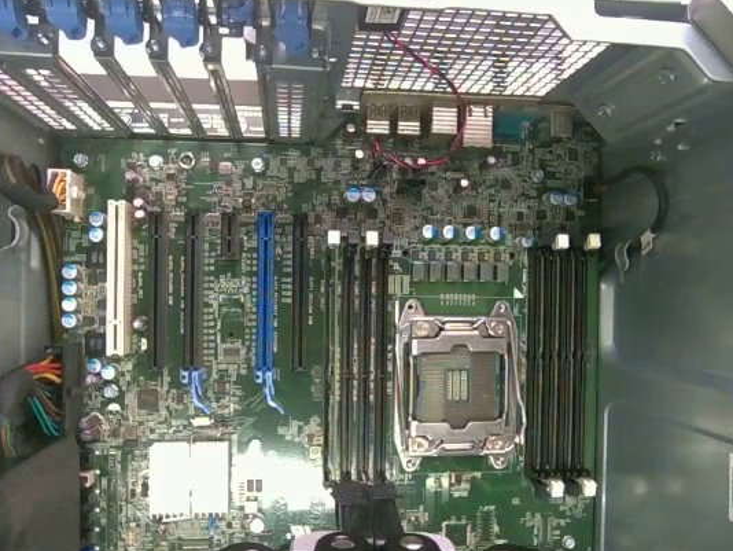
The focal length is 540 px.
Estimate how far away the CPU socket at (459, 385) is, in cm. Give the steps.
Real span ≈ 8.3 cm
Opposite edges: (459, 318), (459, 455)
Apparent span = 455 − 318 = 137 px
Distance = focal length × real span / apparent span = 540 × 8.3 / 137 = 32.7 cm
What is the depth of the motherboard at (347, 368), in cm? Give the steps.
Real span ≈ 30.4 cm
Opposite edges: (87, 369), (595, 368)
Apparent span = √((595 − 87)² + (369 − 368)²) = 508 px
Distance = focal length × real span / apparent span = 540 × 30.4 / 508 = 32.3 cm
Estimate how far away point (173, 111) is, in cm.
26.8
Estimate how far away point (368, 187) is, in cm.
31.7
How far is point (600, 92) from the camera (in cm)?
26.2
